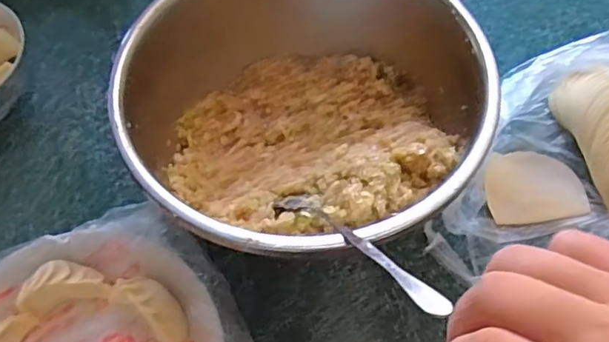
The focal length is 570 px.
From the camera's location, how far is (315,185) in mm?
390

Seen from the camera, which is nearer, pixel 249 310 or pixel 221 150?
pixel 249 310

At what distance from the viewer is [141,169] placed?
353 millimetres

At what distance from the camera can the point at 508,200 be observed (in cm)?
44.3

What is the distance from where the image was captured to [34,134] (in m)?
0.50

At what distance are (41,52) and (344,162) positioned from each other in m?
0.34

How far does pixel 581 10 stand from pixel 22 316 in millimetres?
553

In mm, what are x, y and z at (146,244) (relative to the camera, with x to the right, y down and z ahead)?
(-113, 53, 405)

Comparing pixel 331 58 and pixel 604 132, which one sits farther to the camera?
pixel 331 58

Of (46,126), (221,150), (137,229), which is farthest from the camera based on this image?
(46,126)

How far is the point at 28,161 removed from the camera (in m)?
0.49

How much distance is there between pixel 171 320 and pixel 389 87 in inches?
9.89

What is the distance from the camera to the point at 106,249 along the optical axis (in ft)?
1.34

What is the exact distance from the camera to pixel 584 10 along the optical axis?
55.1 centimetres

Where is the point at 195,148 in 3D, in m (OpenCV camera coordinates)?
(-0.088, -0.018, 0.461)

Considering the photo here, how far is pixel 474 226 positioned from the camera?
16.87 inches

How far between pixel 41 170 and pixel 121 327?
17.0 centimetres

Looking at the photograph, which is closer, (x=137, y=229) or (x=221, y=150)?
(x=137, y=229)

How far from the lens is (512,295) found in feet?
0.56

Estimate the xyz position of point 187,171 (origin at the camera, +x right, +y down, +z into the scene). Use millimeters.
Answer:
(-88, 1, 430)

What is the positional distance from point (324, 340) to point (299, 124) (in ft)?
0.57

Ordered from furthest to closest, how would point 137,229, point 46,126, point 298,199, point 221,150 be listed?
1. point 46,126
2. point 221,150
3. point 137,229
4. point 298,199

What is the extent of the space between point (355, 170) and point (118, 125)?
15.7 cm
